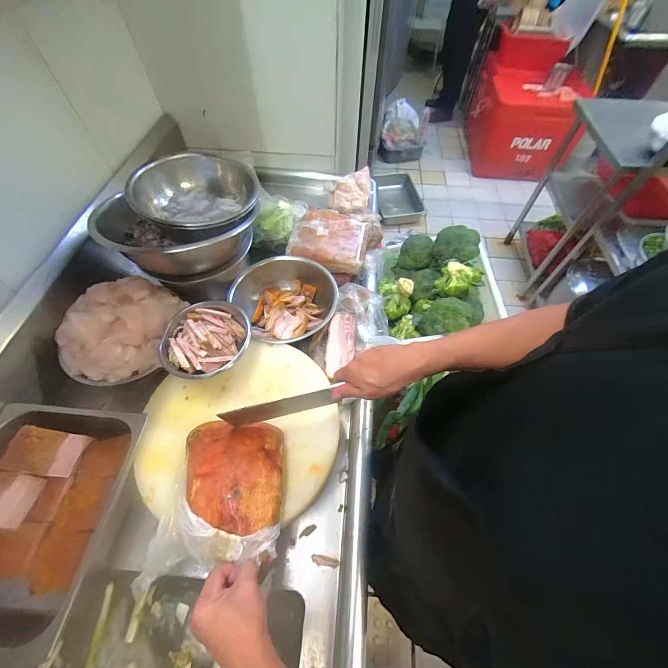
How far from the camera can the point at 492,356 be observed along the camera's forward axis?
0.388m

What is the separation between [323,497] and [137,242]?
0.644 meters

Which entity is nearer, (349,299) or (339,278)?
(349,299)

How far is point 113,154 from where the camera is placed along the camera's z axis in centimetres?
98.6

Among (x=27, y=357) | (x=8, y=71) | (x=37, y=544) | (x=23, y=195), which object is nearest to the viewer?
(x=37, y=544)

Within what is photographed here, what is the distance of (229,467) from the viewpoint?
1.537 ft

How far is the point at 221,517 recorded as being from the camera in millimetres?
428

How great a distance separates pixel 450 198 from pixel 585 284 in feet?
4.027

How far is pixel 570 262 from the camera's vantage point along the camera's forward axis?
4.798ft

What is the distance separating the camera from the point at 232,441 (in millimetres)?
497

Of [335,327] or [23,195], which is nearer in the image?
[335,327]

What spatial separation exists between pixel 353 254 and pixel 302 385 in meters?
0.361

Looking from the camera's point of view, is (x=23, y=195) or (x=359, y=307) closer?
(x=359, y=307)

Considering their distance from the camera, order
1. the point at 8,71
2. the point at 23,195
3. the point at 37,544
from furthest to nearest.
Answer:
the point at 23,195 → the point at 8,71 → the point at 37,544

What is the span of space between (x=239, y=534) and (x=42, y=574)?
338 mm

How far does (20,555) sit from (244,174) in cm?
79.8

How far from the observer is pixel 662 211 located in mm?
1317

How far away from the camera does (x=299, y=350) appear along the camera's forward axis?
0.632 metres

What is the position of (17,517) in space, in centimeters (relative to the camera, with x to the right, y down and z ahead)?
(-49.5, 28.8, 47.5)

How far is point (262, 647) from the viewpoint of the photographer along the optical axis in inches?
12.74

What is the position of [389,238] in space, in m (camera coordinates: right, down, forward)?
(0.390, -0.667, 2.126)

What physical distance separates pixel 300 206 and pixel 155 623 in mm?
1012

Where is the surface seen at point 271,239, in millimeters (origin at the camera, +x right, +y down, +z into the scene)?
(-173, -260, 838)
